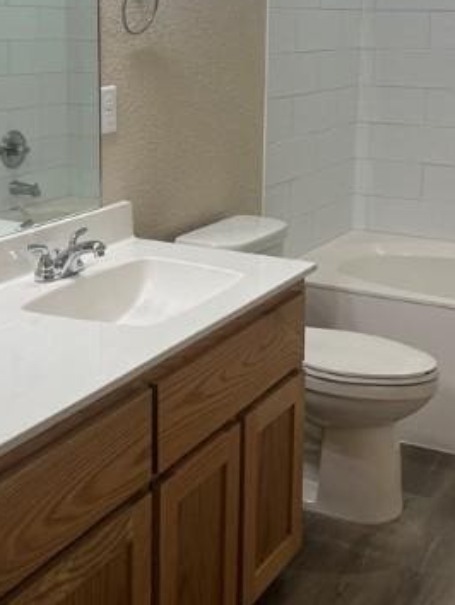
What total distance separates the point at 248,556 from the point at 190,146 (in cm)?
118

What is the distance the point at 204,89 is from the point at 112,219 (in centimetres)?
60

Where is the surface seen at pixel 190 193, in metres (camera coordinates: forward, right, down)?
(2.83, -0.11, -0.32)

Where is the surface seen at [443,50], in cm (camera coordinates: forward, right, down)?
(380, 87, -101)

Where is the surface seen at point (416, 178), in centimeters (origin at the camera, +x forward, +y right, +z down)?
(398, 78, -52)

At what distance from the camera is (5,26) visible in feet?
6.81

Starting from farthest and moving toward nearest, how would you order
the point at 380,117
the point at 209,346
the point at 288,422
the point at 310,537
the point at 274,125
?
the point at 380,117, the point at 274,125, the point at 310,537, the point at 288,422, the point at 209,346

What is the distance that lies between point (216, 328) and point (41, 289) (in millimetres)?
414

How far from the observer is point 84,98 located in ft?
7.67

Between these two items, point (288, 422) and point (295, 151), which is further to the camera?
point (295, 151)

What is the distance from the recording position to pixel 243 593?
2214 mm

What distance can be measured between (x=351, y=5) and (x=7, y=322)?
2475 mm

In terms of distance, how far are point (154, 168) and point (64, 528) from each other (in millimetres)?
1319

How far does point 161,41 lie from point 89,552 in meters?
1.47

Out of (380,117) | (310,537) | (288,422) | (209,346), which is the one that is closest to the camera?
(209,346)

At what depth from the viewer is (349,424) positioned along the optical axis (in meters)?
2.76

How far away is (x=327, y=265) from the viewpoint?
3.64m

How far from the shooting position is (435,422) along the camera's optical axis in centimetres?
329

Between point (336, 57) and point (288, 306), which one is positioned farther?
point (336, 57)

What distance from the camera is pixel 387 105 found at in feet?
13.0

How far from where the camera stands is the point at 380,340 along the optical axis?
2906mm

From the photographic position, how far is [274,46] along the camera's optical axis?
126 inches
